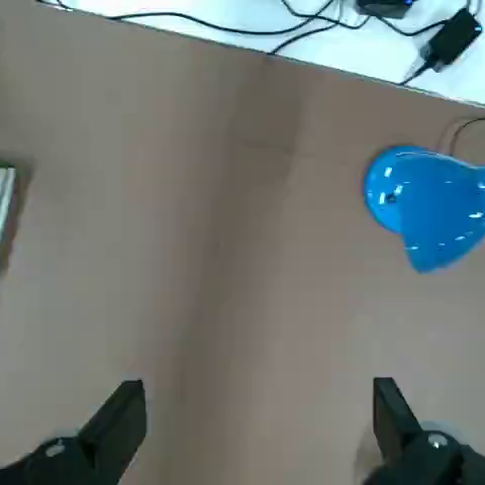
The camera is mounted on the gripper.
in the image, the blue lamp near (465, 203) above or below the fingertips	above
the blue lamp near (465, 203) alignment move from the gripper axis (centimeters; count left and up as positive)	(-14.8, 6.9)
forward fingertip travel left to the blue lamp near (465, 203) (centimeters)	15.6
